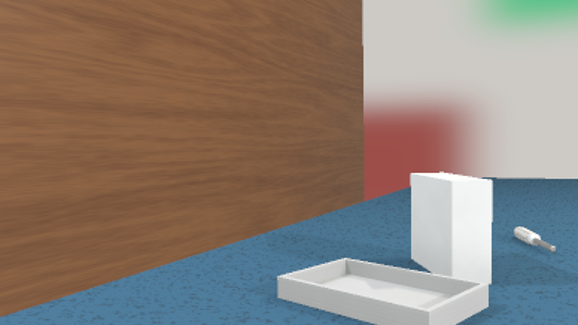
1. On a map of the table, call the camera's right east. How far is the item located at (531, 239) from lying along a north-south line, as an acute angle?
about 5°
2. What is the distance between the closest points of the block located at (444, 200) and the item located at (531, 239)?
about 4.1 in
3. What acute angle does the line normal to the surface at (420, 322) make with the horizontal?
about 0°
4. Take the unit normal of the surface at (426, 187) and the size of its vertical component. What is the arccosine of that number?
about 90°
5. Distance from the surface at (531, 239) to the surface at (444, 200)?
about 7.6 in
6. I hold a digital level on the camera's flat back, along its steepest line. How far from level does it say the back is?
about 88°
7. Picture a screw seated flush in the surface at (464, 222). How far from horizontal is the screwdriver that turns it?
about 0°
